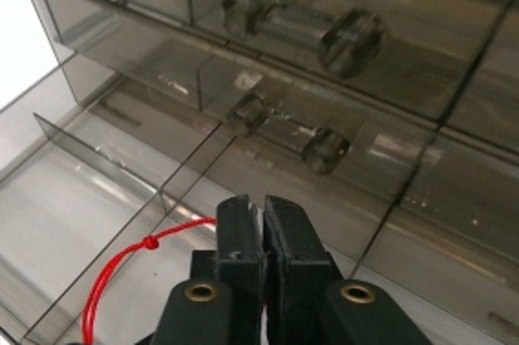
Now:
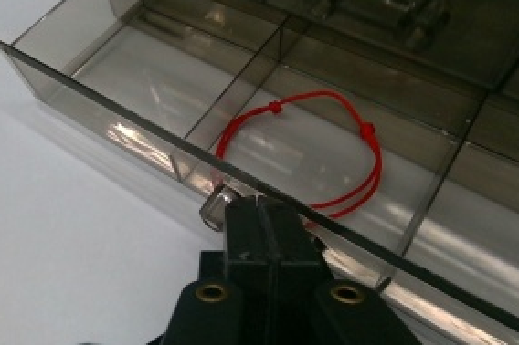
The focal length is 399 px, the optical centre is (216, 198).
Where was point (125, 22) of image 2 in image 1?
[84, 107]
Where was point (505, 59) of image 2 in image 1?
[396, 182]
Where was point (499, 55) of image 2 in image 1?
[391, 178]
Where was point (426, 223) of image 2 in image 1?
hidden
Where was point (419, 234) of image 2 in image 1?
hidden
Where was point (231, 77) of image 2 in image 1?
[179, 165]
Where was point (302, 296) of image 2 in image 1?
on the gripper
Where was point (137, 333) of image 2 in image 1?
out of view
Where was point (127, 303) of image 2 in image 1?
out of view
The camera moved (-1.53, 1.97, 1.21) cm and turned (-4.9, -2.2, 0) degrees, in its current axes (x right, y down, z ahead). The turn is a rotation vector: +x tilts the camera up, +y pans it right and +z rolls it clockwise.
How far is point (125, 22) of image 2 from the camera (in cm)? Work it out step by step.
In image 1: (84, 107)
Lens distortion: small
Without the rotation = (84, 107) rotated by (4.9, 2.2, 0) degrees = (98, 72)
Disparity in y = 72 - 22 = 50 px
Pixels from centre = 72 - 198 = -126 px
Depth = (focal length × move down - pixels from centre × move ahead) / disparity = (399 × 1.97 - (-126) × 1.21) / 50 = (786.03 - (-152.46)) / 50 = 938.49 / 50 = 18.8 cm
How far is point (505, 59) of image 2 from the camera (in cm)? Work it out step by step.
In image 1: (396, 182)
Lens distortion: small
Without the rotation = (396, 182) rotated by (4.9, 2.2, 0) degrees = (416, 147)
Disparity in x = 416 - 505 = -89 px
Pixels from centre = 416 - 216 = 200 px
Depth = (focal length × move right - pixels from centre × move ahead) / disparity = (399 × (-1.53) - 200 × 1.21) / (-89) = (-610.47 - 242) / (-89) = -852.47 / (-89) = 9.6 cm
